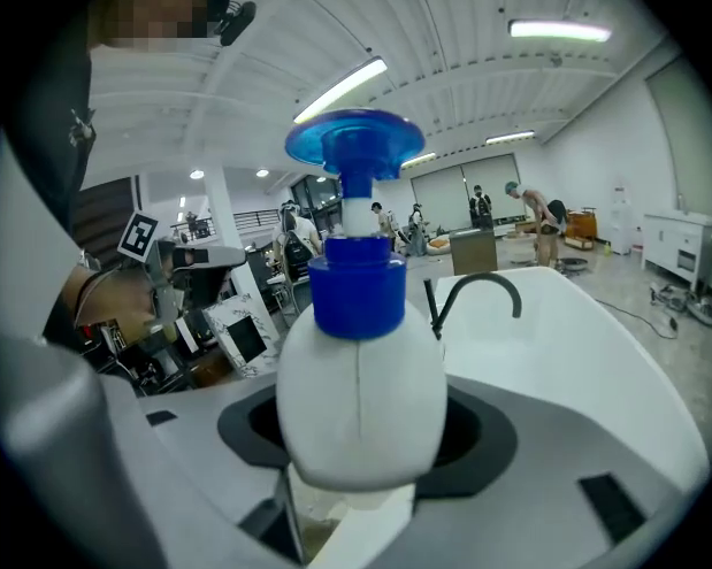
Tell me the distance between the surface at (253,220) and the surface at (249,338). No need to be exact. My estimate is 837 centimetres.
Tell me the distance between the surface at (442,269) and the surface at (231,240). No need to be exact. My estimate is 355 centimetres.
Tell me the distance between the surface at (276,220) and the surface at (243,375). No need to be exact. My estimate is 946 centimetres.
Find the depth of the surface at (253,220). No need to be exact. Maybe 784 centimetres.
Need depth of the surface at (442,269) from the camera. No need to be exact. The camera is 322 centimetres from the surface at (442,269).
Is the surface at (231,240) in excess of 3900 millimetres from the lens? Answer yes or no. no
